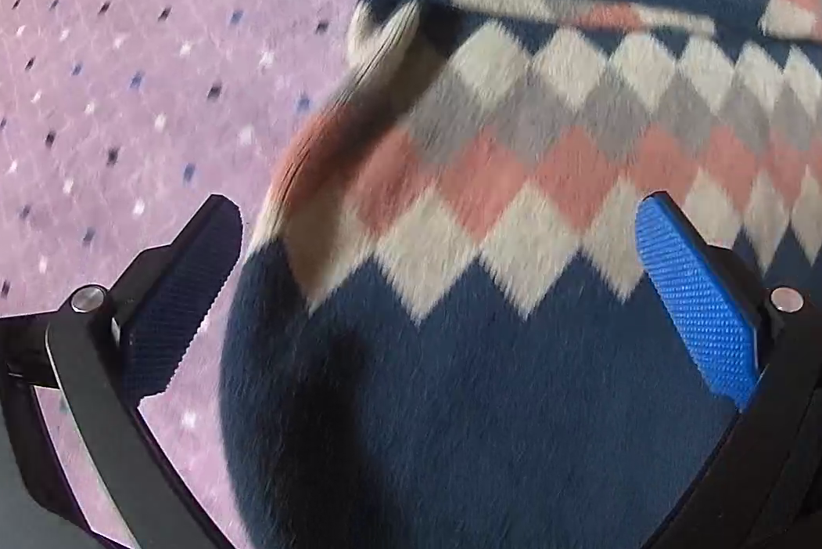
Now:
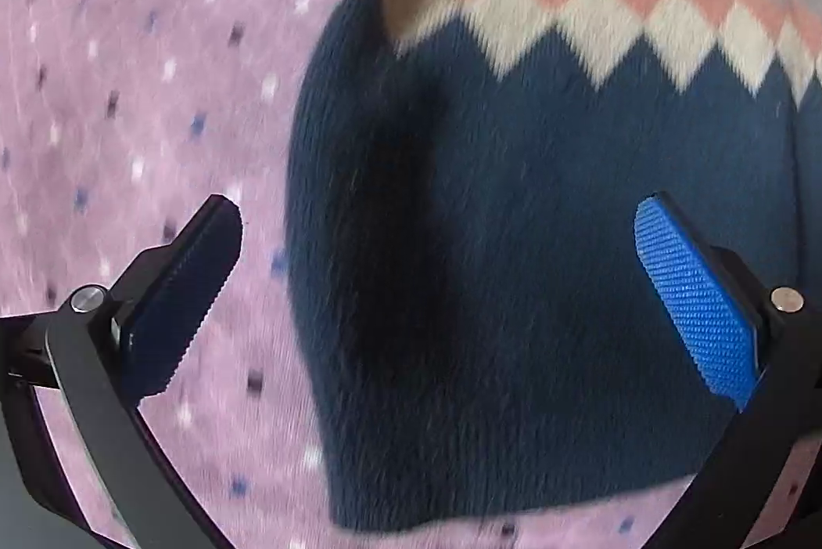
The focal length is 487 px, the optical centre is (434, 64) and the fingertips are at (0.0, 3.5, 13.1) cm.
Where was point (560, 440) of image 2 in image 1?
out of view
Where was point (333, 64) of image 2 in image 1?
[246, 329]
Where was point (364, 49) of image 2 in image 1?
[273, 314]
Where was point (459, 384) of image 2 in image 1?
out of view
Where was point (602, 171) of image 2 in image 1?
[532, 394]
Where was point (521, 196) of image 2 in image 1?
[446, 427]
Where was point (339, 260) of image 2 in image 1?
[275, 509]
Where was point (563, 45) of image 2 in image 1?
[487, 280]
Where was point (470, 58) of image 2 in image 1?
[385, 305]
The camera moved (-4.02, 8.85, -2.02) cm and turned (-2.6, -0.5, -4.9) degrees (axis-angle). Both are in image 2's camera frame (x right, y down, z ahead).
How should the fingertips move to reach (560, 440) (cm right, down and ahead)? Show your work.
Match in image 1: out of view, so can't triangulate
Depth by eye ~ 13.7 cm
Right of the camera ~ 4.7 cm
Down from the camera ~ 14.1 cm
From the fingertips = (right, down, depth) - fingertips = (4.7, 14.1, 13.7) - (0.0, 3.5, 13.1) = (4.7, 10.6, 0.6) cm
Would the fingertips close on that exact spot? no
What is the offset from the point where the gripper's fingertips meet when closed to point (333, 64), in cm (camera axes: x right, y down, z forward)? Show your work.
Match in image 1: (246, 329)
Lens distortion: too large to triangulate
Depth by eye ~ 17.8 cm
Right of the camera = (x - centre x) * depth / focal length = (333 - 434) * 17.8 / 487 = -3.7 cm
Down from the camera = (y - centre y) * depth / focal length = (64 - 64) * 17.8 / 487 = 0.0 cm
From the fingertips = (right, down, depth) - fingertips = (-3.7, 0.0, 17.8) - (0.0, 3.5, 13.1) = (-3.7, -3.5, 4.7) cm
Would the fingertips close on that exact spot? no
